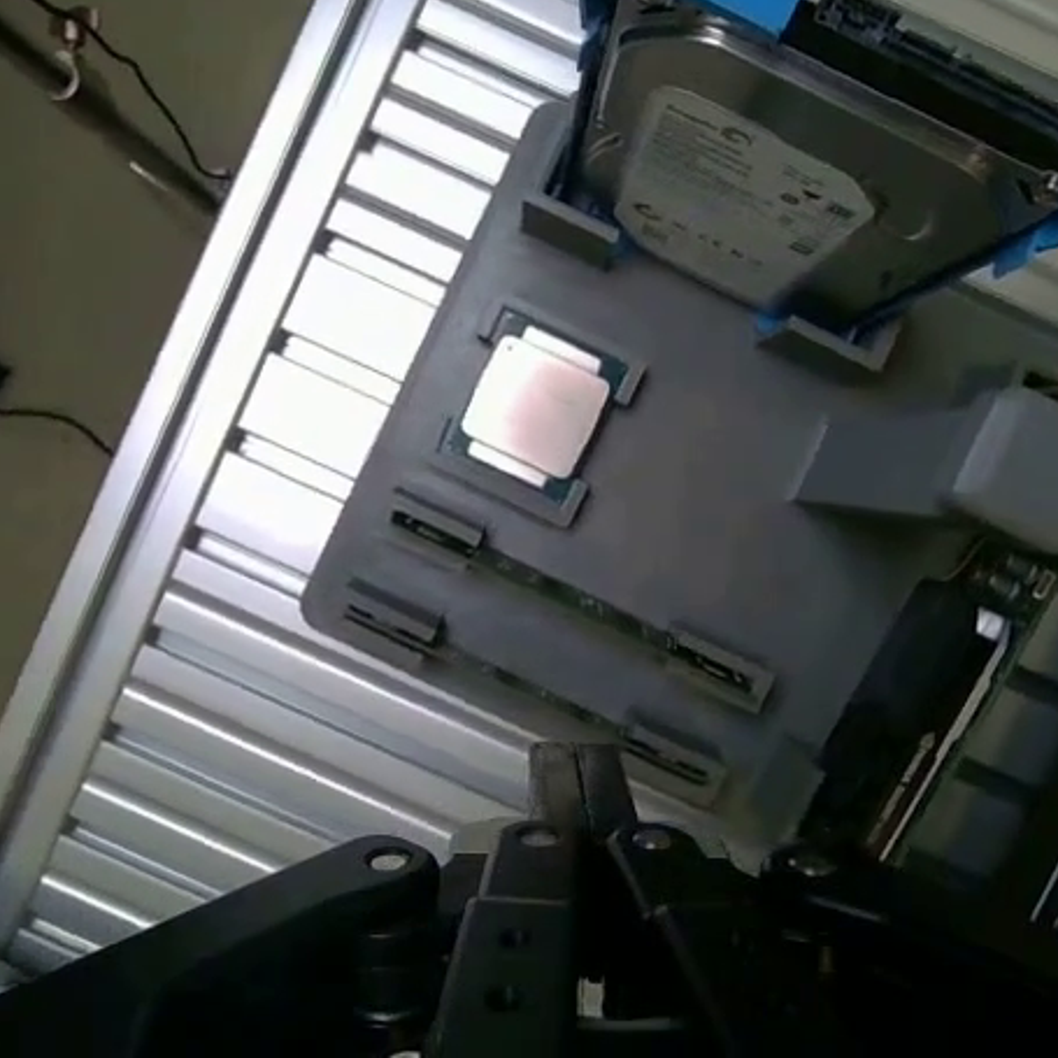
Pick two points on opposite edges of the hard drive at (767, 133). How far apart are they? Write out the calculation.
Real size ≈ 9.8 cm
Edge pixels: (605, 53), (995, 245)
Size in the image = √((995 - 605)² + (245 - 53)²) = 435 px
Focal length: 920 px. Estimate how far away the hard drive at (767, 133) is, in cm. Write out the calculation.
Depth = focal length · real size / size in the image = 920 · 9.8 / 435 = 20.7 cm
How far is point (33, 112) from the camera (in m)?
1.18
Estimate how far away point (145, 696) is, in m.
0.34
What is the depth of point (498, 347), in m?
0.31
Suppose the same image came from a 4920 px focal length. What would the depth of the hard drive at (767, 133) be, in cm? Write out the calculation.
Depth = focal length · real size / size in the image = 4920 · 9.8 / 435 = 110.8 cm
